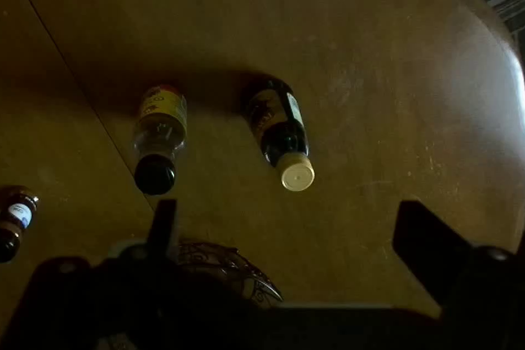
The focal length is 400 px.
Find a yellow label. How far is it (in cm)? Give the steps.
Pixel: (164, 101)
Endpoints: (143, 99), (186, 109)
Size in pixels = sqrt((186 - 143)^2 + (109 - 99)^2) = 44 px
Real size ≈ 5.7 cm
Depth = focal length * real size / size in pixels = 400 * 5.7 / 44 = 51.8 cm
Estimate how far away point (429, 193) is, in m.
0.663
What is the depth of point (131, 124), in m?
0.584
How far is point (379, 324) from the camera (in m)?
0.091
